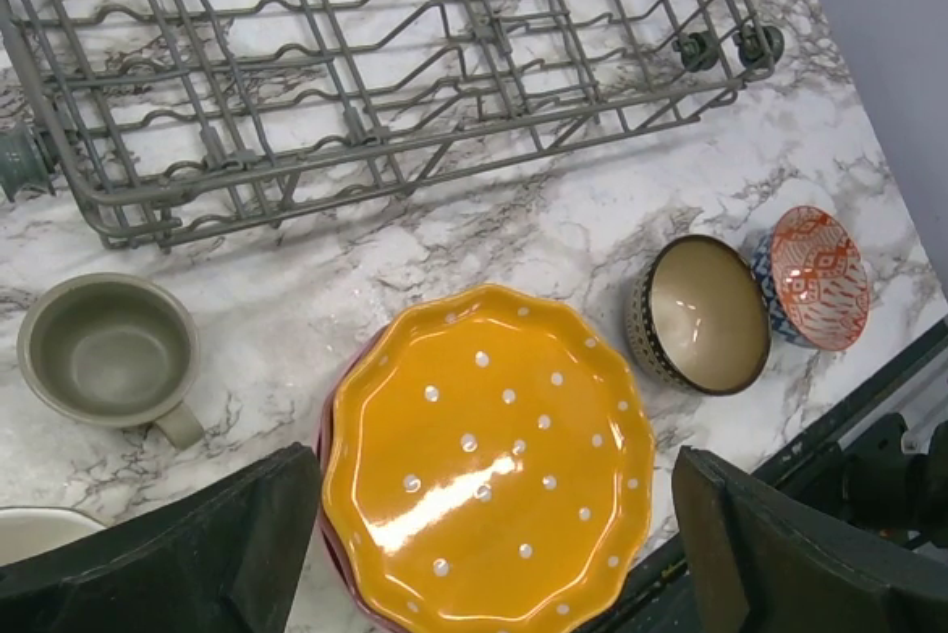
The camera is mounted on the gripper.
Prompt: The grey mug located at (105, 342), relative to the gripper: left side or right side?
Response: Left.

Prompt: How far in the gripper's pointing direction does the grey mug located at (105, 342) lie beyond the fingertips, in m?
Response: 0.13 m.

Prompt: How far would my fingertips travel in a straight line to get to the orange white-dotted scalloped plate located at (487, 484), in m?
Response: 0.20 m.

Prompt: How far laterally do the gripper fingers have to travel to be aligned with the bowl located at (696, 310), in m?
Response: Right: 0.14 m.

Prompt: By how much should the gripper move forward to bring its tips level with the bowl located at (696, 310), in m?
Response: 0.27 m.

